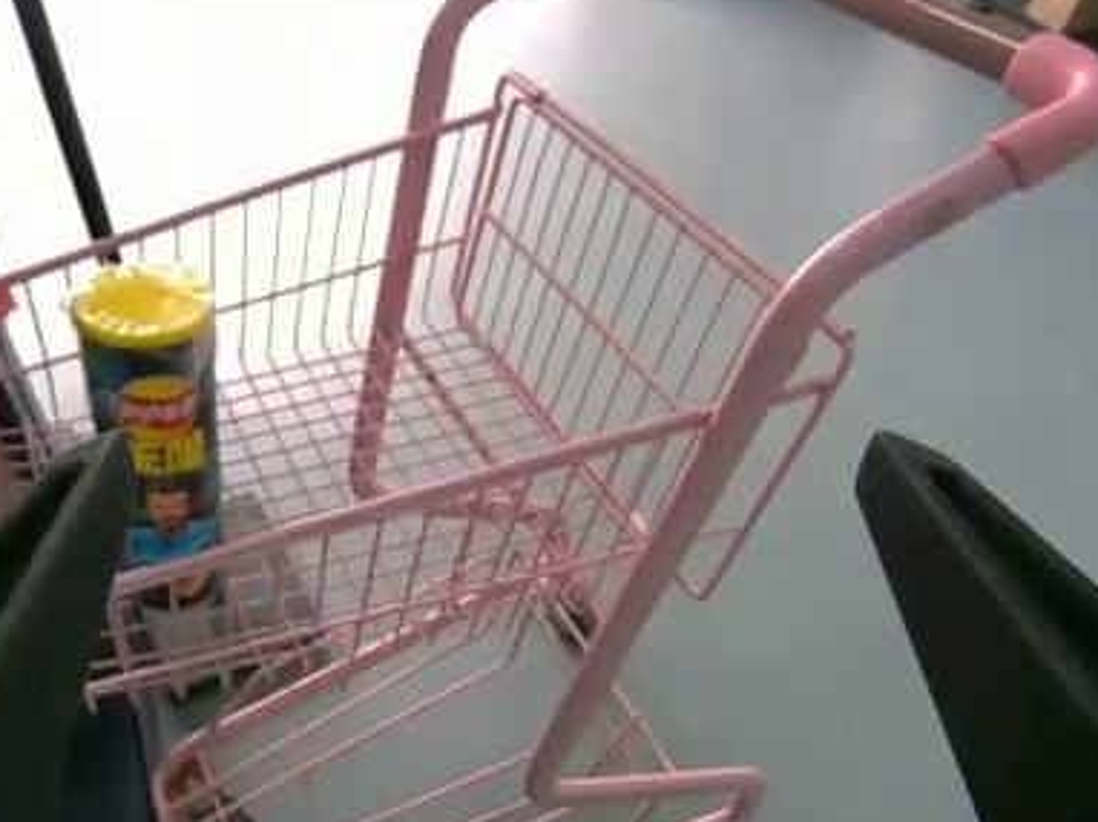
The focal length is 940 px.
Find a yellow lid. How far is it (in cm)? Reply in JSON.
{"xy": [145, 306], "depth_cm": 45.5}
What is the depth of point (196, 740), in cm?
103.0
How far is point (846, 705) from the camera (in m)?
1.285
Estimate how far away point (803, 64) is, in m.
2.730
